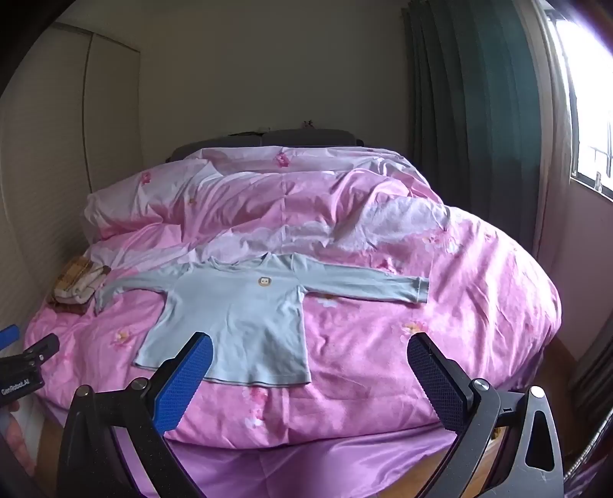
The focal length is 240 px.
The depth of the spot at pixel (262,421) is 305 millimeters.
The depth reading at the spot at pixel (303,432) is 297 millimeters.
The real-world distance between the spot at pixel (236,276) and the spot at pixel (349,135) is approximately 1997 millimeters.
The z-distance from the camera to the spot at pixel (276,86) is 1823 millimeters.
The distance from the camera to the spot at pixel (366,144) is 2228 millimeters.
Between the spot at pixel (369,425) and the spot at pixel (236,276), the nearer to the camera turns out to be the spot at pixel (369,425).
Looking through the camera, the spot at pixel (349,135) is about 2000 millimeters away.
